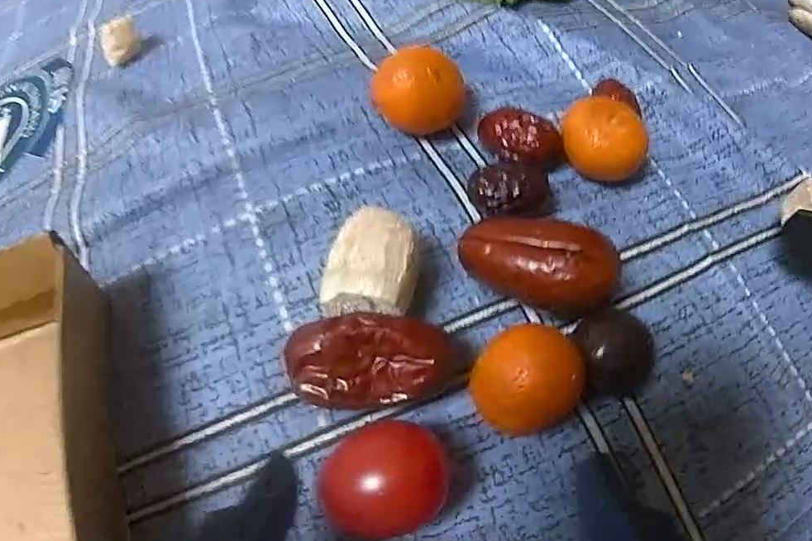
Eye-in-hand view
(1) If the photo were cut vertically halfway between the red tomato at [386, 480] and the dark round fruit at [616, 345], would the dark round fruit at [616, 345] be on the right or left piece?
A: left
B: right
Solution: B
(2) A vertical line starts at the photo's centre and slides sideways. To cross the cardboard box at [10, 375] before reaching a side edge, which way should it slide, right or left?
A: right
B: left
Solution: B
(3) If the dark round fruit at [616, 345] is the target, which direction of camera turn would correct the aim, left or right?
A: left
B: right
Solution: B
